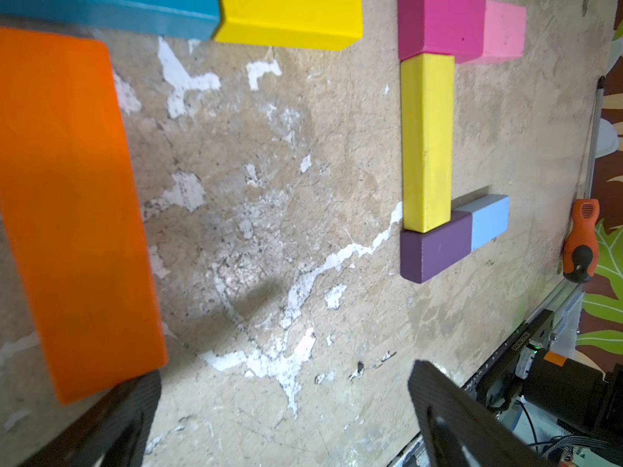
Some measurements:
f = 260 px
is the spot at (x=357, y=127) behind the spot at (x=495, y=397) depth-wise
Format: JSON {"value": false}
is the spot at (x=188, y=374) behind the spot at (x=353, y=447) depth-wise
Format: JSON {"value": false}
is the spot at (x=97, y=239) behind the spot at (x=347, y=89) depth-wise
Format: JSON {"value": false}
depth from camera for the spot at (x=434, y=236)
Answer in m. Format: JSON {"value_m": 0.168}
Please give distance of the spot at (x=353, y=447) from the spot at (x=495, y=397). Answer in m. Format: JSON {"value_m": 0.221}
